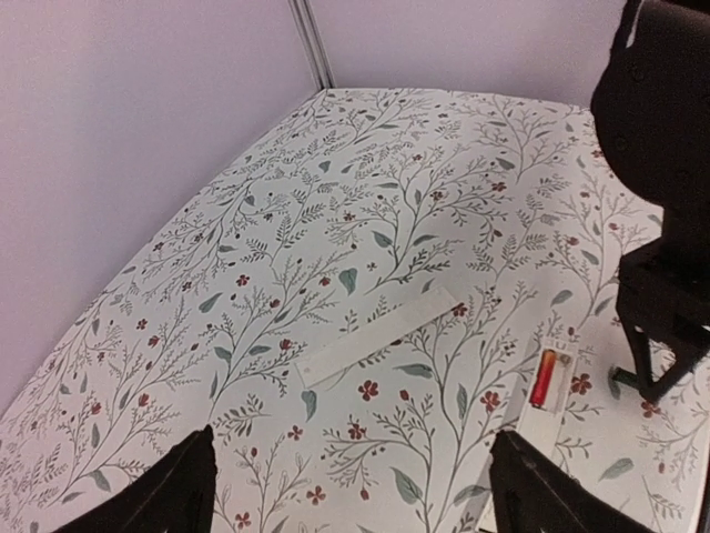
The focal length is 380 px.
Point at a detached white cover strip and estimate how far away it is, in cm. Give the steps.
Pixel: (378, 333)
Edges: (300, 375), (451, 296)
Size in pixels = sqrt((451 - 300)^2 + (375 - 296)^2) = 170 px
Actual size ≈ 14.8 cm
Distance = focal length * actual size / size in pixels = 380 * 14.8 / 170 = 33.1 cm
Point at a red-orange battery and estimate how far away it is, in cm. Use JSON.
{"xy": [546, 369], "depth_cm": 24.1}
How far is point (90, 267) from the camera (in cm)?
46.4
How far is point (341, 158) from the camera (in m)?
0.54
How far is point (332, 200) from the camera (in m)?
0.47
